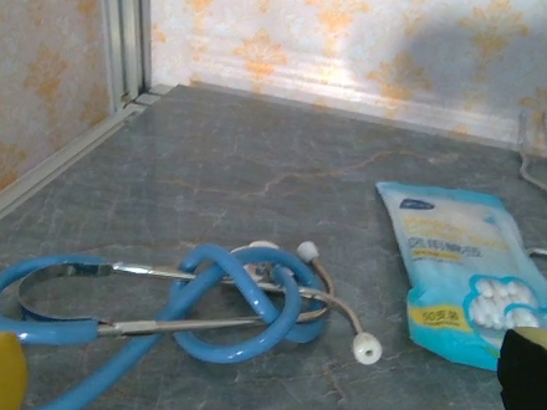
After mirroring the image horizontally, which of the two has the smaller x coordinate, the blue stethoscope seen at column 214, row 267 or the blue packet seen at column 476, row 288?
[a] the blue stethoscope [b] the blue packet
b
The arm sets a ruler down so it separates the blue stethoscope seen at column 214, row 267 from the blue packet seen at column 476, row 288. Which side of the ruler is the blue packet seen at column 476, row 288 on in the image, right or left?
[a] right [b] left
a
